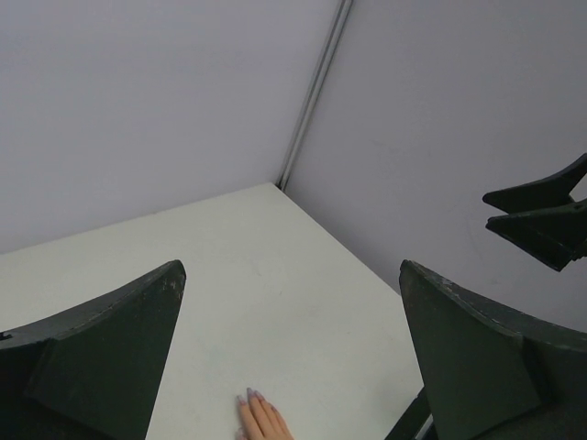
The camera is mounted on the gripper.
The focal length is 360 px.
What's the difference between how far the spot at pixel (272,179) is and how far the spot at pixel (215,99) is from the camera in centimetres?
35.9 cm

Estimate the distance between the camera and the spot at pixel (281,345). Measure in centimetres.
72.2 cm

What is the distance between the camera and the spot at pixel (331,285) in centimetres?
89.3 cm

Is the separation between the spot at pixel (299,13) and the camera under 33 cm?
no

